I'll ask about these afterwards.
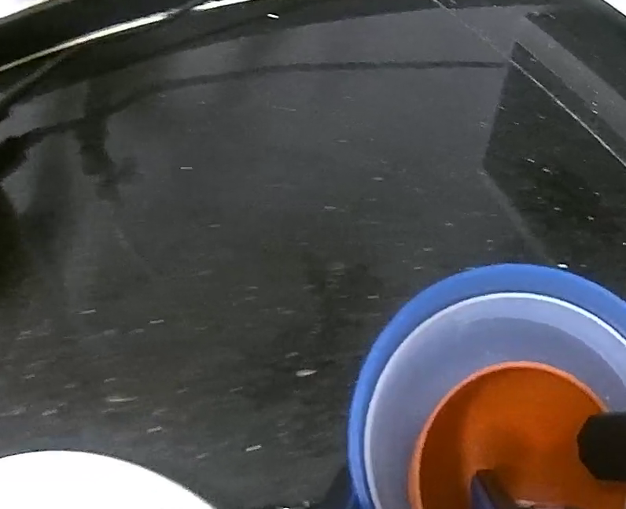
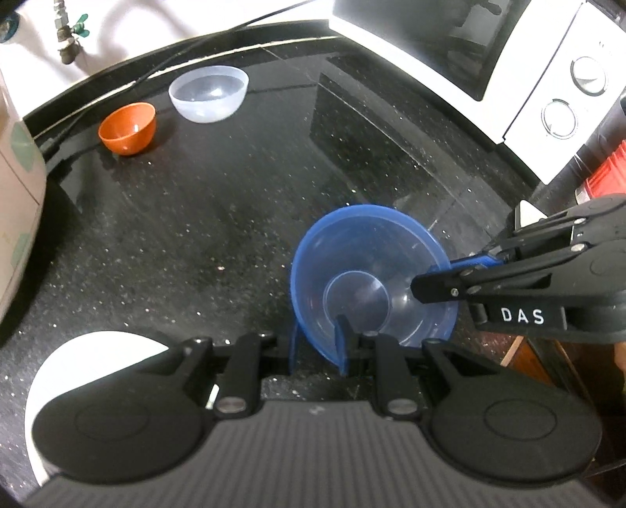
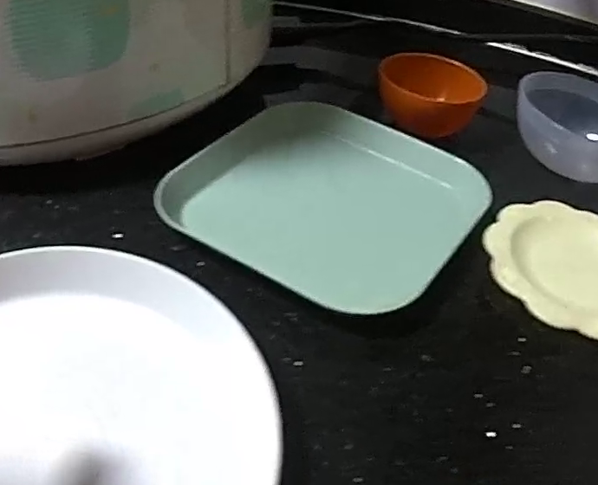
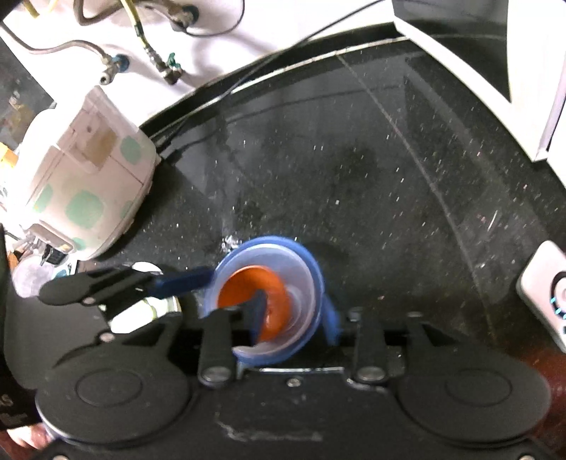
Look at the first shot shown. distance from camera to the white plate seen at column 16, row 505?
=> 17.9 centimeters.
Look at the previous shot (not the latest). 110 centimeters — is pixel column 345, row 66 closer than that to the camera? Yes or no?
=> Yes
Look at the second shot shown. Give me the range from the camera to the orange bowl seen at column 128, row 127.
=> About 25.2 centimeters.
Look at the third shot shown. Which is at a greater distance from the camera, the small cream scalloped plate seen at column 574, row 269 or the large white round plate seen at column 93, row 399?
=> The small cream scalloped plate is more distant.
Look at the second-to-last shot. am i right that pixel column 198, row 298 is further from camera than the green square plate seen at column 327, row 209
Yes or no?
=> No
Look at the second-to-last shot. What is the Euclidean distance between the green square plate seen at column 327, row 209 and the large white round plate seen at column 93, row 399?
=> roughly 15.4 centimeters
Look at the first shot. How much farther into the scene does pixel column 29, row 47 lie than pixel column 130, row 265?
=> About 15.0 centimeters further away.
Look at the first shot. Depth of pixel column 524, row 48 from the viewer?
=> 42.3 centimeters.
